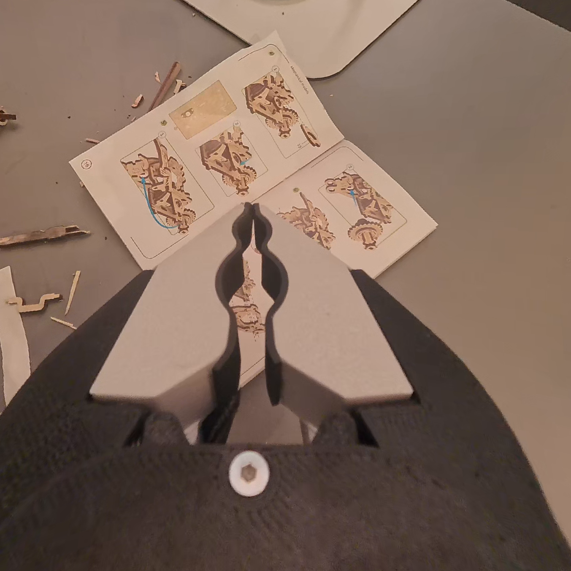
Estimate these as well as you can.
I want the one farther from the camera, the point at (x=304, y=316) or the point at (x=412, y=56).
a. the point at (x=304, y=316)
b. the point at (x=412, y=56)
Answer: b
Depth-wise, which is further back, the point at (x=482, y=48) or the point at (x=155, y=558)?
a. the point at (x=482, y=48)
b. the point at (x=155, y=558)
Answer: a
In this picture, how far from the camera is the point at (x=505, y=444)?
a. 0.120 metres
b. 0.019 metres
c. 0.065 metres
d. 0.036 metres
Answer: c
